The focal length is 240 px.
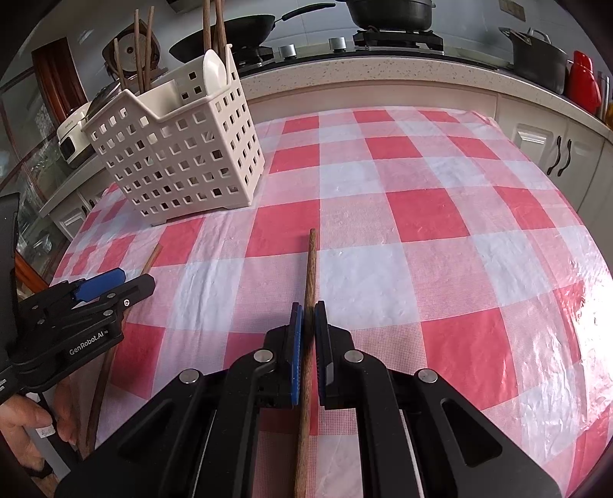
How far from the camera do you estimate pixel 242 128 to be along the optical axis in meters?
0.19

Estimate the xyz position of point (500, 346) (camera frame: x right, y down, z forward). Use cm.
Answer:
(10.9, 5.2, 9.3)

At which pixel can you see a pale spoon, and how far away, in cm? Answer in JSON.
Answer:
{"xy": [213, 71], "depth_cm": 13.5}

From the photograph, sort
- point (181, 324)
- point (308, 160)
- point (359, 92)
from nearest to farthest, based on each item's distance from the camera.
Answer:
point (181, 324)
point (308, 160)
point (359, 92)

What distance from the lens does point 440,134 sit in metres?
0.25

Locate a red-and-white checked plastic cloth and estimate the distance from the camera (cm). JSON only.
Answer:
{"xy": [421, 214], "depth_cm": 16.5}

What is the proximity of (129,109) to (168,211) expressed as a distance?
0.12 meters

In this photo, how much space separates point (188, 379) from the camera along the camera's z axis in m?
0.06

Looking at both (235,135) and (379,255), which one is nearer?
(379,255)

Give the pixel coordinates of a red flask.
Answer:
[582, 80]

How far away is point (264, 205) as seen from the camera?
0.678 ft

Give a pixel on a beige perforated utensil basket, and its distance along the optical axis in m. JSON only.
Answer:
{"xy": [179, 153], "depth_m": 0.162}

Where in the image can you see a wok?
[245,34]

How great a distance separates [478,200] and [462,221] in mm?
38

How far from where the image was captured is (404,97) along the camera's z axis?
31.4 centimetres

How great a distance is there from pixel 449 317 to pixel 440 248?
0.05 m

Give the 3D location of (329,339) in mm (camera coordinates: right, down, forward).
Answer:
(8, 34, 88)

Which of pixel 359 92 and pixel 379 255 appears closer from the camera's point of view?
pixel 379 255

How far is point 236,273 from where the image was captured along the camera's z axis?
163mm

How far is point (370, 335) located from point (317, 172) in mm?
166

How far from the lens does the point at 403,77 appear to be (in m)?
0.28

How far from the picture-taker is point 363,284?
0.14m
